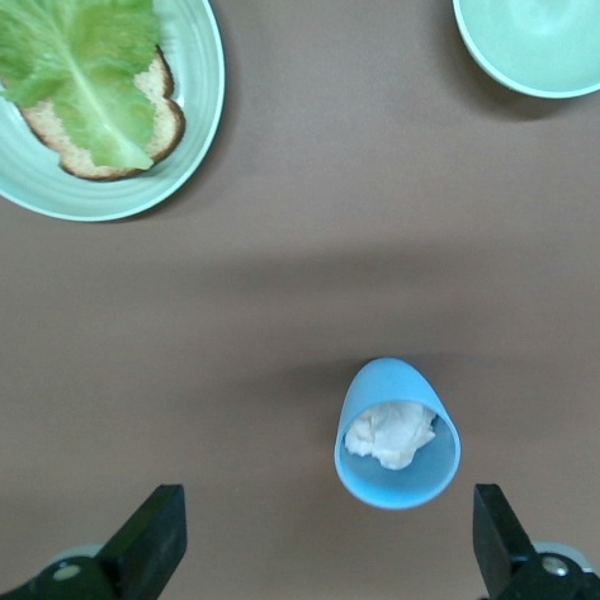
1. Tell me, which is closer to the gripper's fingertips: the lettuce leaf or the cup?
The cup.
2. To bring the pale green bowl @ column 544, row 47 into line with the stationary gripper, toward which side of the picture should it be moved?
Left.
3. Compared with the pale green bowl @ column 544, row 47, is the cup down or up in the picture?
Down.
